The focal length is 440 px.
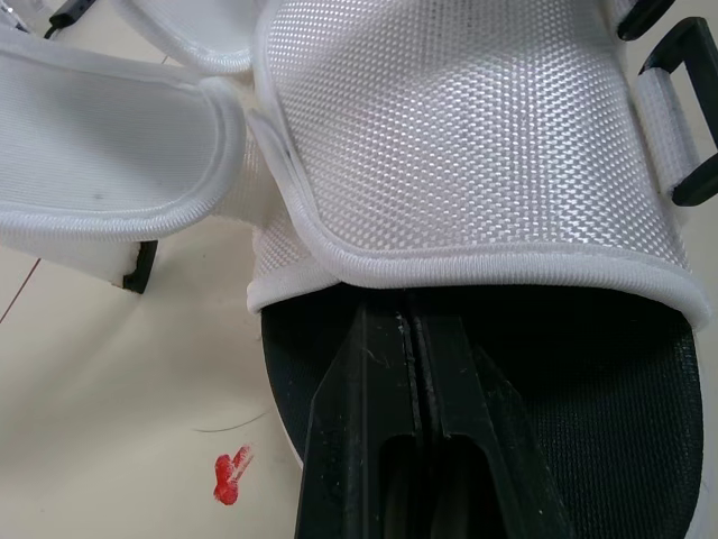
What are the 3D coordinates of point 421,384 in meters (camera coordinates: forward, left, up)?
(0.063, -0.009, -0.016)

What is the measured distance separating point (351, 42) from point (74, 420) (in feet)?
0.46

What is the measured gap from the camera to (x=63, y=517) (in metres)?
0.12

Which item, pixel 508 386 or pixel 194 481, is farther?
pixel 194 481

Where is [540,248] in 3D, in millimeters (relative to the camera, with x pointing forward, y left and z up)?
(69, -28, 3)

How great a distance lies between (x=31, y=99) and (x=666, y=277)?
131 millimetres

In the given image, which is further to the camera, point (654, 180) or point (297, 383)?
point (297, 383)

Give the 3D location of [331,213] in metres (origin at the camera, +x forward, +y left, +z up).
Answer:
(0.085, 0.005, 0.010)

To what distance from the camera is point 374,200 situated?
0.265 feet

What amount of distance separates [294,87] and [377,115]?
2.6 centimetres

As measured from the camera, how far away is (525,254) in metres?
0.07

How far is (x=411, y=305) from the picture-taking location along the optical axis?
79 mm

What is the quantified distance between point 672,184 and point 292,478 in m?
0.10

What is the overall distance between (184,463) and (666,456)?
0.11m

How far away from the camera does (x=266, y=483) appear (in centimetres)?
11.0

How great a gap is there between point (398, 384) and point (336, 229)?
0.03m

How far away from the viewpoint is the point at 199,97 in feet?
0.34

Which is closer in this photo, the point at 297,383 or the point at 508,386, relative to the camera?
the point at 508,386

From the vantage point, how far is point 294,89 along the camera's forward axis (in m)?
0.10

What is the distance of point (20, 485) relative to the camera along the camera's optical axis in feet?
0.44

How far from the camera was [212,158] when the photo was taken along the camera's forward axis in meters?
0.10
